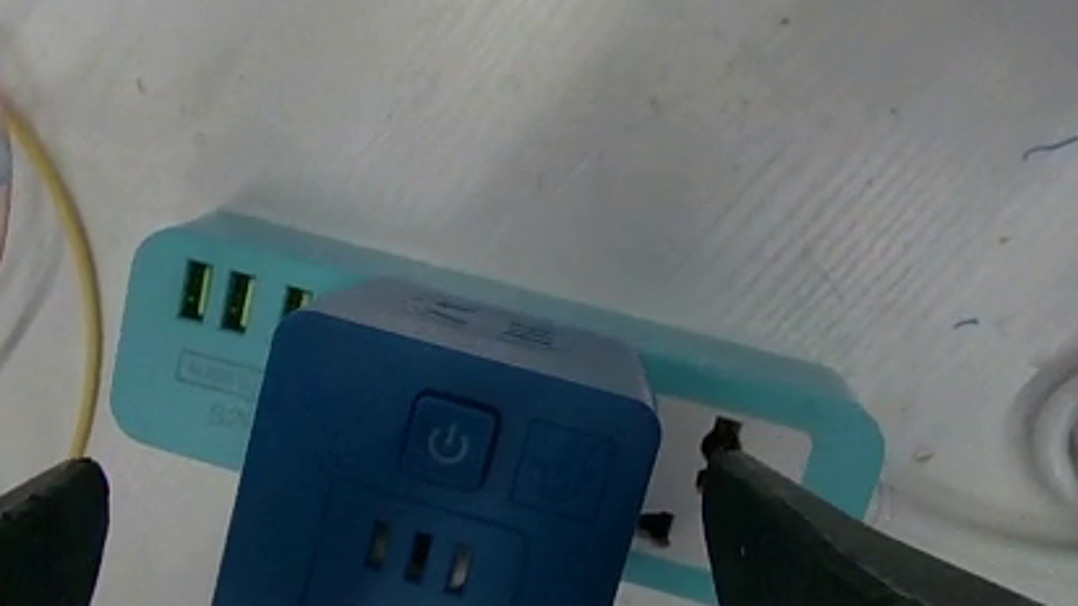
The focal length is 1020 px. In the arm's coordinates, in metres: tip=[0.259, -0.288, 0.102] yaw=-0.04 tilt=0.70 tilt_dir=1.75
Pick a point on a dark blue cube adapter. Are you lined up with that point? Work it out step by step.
Dark blue cube adapter: pixel (442, 484)
Going straight down, the gripper lands at: (406, 466)
Offset right in the picture ≈ 0.005 m
Offset up in the picture ≈ -0.003 m
Picture right, in the arm's axes = (cos(yaw), sin(yaw)) = (cos(-0.04), sin(-0.04)) = (0.999, -0.040)
Picture up, in the arm's axes = (-sin(yaw), cos(yaw)) = (0.040, 0.999)
Move = offset right × picture right + offset up × picture up = 0.005 × (0.999, -0.040) + (-0.003) × (0.040, 0.999) = (0.005, -0.003) m
Goal = tip + move = (0.259, -0.288) + (0.005, -0.003) = (0.264, -0.291) m
Distance to move = √(0.005² + (-0.003)²) = 0.006 m
Lined up (within 0.02 m)? 0.006 < 0.02, so yes
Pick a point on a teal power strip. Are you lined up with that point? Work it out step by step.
Teal power strip: pixel (217, 278)
Going straight down, the gripper lands at: (406, 466)
Offset right in the picture ≈ -0.053 m
Offset up in the picture ≈ 0.018 m
Picture right, in the arm's axes = (cos(yaw), sin(yaw)) = (cos(-0.04), sin(-0.04)) = (0.999, -0.040)
Picture up, in the arm's axes = (-sin(yaw), cos(yaw)) = (0.040, 0.999)
Move = offset right × picture right + offset up × picture up = -0.053 × (0.999, -0.040) + 0.018 × (0.040, 0.999) = (-0.052, 0.020) m
Goal = tip + move = (0.259, -0.288) + (-0.052, 0.020) = (0.207, -0.268) m
Distance to move = √((-0.052)² + 0.020²) = 0.056 m
Lined up (within 0.02 m)? 0.056 ≥ 0.02, so no
